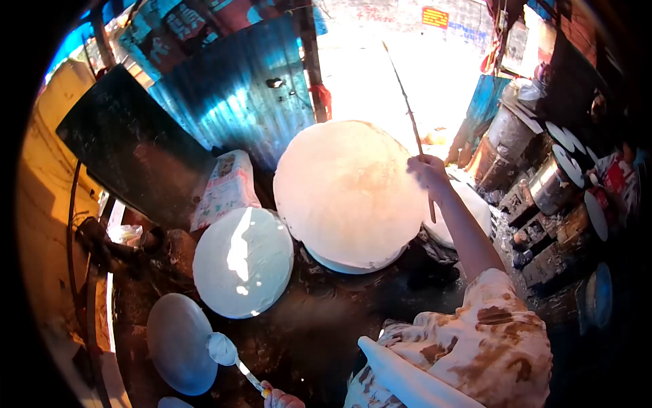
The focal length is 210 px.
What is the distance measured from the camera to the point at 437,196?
0.39 meters

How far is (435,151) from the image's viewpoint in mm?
2181

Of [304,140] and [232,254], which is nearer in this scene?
[304,140]

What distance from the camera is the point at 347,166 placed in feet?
1.52

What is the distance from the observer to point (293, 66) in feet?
2.55

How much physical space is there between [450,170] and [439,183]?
170.5 centimetres

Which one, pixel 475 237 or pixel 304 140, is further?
pixel 304 140

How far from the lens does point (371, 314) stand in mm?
1175

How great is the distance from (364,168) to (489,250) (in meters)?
0.32

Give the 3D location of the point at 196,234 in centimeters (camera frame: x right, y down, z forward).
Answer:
(-67.7, 11.5, 85.2)

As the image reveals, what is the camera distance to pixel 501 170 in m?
1.34

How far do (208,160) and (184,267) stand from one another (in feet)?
1.88

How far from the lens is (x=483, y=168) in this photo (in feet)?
4.75

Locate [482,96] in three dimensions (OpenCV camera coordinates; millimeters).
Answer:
(1141, -882, 1123)

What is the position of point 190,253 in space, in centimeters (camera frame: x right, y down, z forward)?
(-66.1, 19.7, 77.7)

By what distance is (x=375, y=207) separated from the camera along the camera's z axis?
0.47 metres

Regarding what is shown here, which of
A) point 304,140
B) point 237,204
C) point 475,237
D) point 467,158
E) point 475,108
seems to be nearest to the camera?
point 475,237

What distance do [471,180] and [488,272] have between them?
69.37 inches

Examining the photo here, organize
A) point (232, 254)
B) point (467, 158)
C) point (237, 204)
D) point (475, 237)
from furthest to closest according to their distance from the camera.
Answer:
point (467, 158) → point (237, 204) → point (232, 254) → point (475, 237)

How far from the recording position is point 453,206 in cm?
36.7

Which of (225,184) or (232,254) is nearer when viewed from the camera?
(232,254)

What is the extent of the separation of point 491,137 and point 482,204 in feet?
2.91

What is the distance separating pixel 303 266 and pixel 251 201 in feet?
1.41
